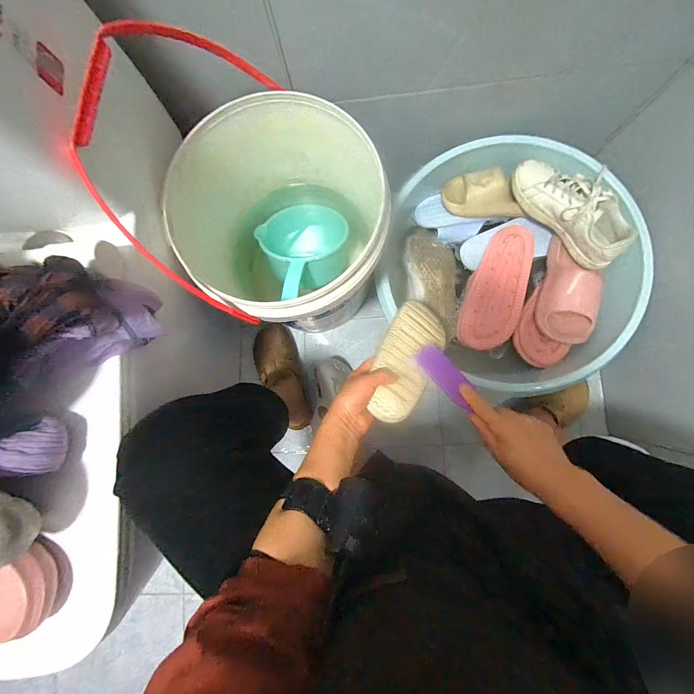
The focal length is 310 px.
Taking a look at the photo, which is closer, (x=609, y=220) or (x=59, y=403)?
(x=59, y=403)

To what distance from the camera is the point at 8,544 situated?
262 millimetres

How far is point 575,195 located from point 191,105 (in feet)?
2.14

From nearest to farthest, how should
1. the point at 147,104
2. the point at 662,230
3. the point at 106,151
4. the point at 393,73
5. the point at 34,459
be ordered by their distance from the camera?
1. the point at 34,459
2. the point at 106,151
3. the point at 147,104
4. the point at 393,73
5. the point at 662,230

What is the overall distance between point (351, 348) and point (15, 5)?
0.62m

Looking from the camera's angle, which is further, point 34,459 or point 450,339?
point 450,339

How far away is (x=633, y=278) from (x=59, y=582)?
35.05 inches

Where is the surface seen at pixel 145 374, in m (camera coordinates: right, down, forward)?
(-0.239, 0.032, 0.369)

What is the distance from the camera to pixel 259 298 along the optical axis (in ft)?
2.25

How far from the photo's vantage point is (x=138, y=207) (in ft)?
1.23

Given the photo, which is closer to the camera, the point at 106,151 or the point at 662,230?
the point at 106,151

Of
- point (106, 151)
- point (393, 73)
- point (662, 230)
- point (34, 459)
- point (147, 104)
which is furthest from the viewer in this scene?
point (662, 230)

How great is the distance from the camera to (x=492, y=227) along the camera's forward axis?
641 millimetres

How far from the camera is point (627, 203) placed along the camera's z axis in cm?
54.2

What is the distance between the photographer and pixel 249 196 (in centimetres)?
55.3

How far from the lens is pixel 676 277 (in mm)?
510

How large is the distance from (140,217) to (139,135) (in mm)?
104

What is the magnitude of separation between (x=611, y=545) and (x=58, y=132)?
2.052 feet

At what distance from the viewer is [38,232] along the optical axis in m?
0.36

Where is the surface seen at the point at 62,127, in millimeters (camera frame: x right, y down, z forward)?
(-258, -199, 283)

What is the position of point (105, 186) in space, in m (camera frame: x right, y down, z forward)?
(-0.251, -0.167, 0.323)

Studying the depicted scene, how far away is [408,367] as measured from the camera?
45.2 cm

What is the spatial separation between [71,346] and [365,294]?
0.54 metres
